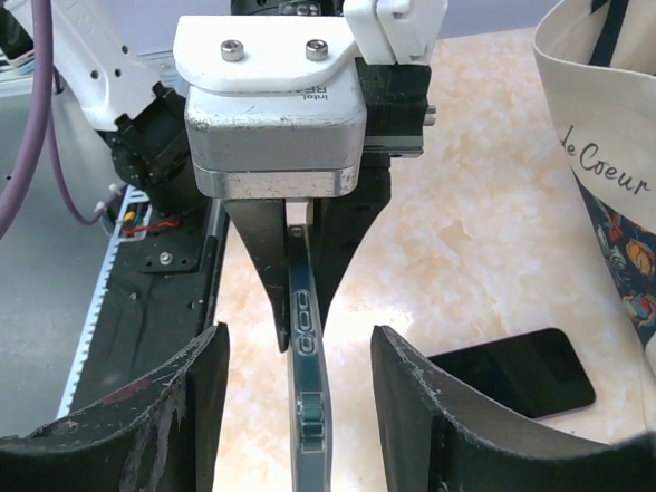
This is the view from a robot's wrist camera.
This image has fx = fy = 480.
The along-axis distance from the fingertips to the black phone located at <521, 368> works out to 11.5 centimeters.
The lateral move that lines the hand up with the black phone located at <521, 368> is 17.7 centimeters to the right.
